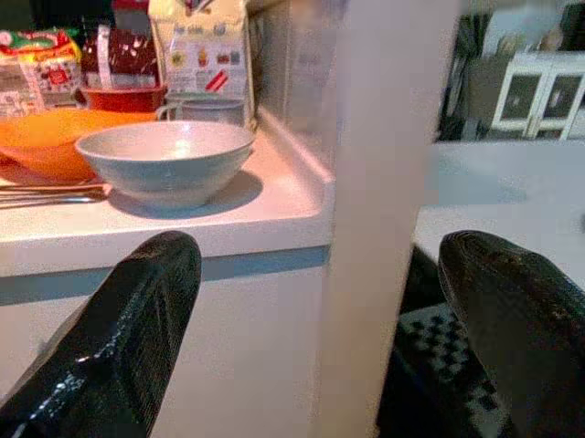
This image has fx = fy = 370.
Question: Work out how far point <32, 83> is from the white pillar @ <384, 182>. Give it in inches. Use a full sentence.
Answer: The actual distance between point <32, 83> and the white pillar @ <384, 182> is close to 24 in.

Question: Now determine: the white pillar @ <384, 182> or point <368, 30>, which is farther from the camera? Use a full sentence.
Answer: Out of the white pillar @ <384, 182> and point <368, 30>, the one further from the camera is the white pillar @ <384, 182>.

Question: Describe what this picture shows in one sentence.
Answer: Two dark gripper fingers are in front of a white counter holding a pale bowl, an orange bowl, utensils, a mug and some food packages, with a white upright panel to the right.

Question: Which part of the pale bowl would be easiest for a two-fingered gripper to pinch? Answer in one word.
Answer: Rim

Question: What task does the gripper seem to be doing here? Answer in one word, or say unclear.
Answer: Unclear

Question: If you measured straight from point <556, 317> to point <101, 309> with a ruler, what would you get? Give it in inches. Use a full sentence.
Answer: In the real scene, point <556, 317> and point <101, 309> are separated by 3 in, point to point.

